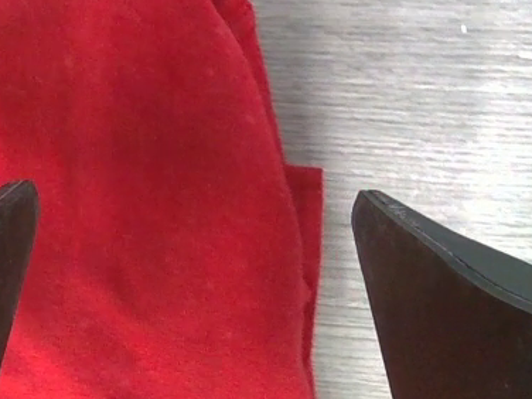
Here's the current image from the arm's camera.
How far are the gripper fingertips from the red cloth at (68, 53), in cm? 5.5 cm from the fingertips.
